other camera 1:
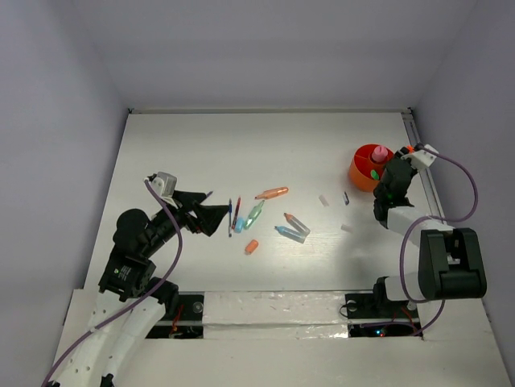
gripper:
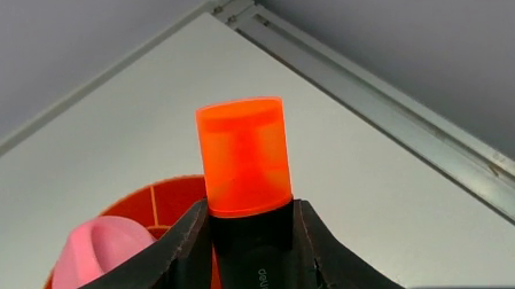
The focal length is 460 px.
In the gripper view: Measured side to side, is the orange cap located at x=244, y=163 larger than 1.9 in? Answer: No.
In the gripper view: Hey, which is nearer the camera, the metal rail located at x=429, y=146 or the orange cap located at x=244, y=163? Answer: orange cap
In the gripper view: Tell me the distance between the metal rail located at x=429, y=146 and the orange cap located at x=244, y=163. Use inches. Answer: 9.9
